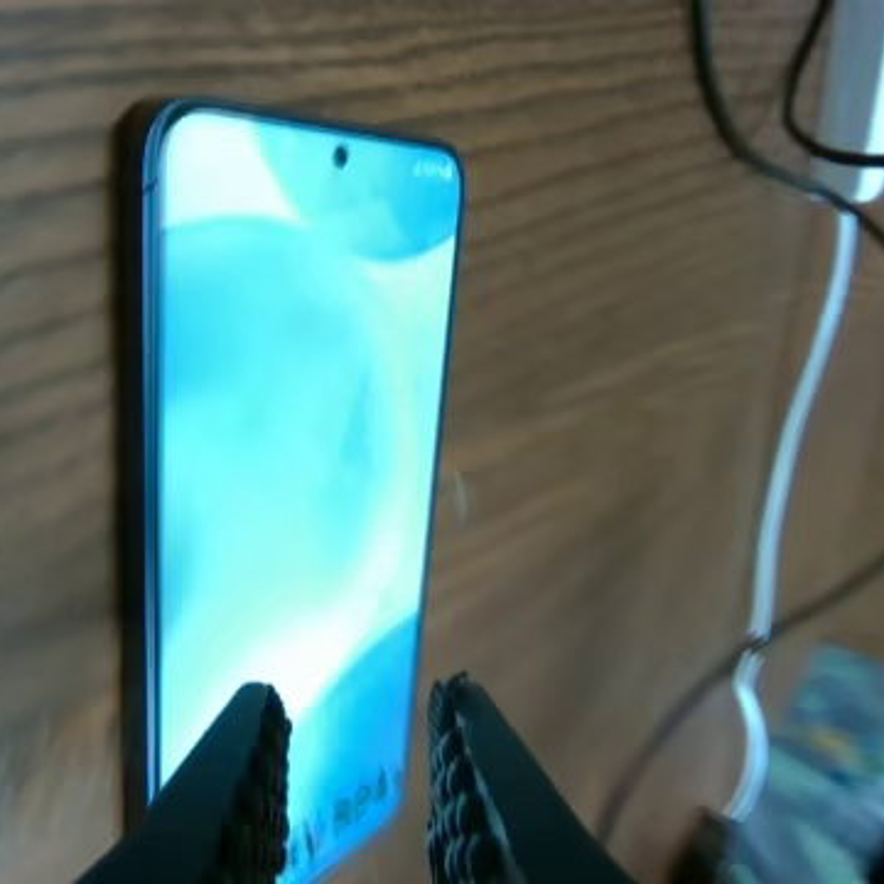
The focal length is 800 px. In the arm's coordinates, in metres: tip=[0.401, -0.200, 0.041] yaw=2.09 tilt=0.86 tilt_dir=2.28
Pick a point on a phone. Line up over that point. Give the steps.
Phone: at (293, 212)
Going straight down, the gripper lands at: (97, 588)
Gap right in the image: about 0.036 m
Gap up in the image: about 0.058 m
Image right, in the arm's axes = (cos(yaw), sin(yaw)) = (cos(2.09), sin(2.09)) = (-0.496, 0.868)
Image up, in the arm's axes = (-sin(yaw), cos(yaw)) = (-0.868, -0.496)
Move = gap right * image right + gap up * image up = 0.036 * (-0.496, 0.868) + 0.058 * (-0.868, -0.496) = (-0.068, 0.002) m
Goal = tip + move = (0.401, -0.200) + (-0.068, 0.002) = (0.333, -0.198) m
Length of the move = sqrt((-0.068)^2 + 0.002^2) = 0.068 m
Already lined up (within 0.02 m)? 0.068 >= 0.02, so no
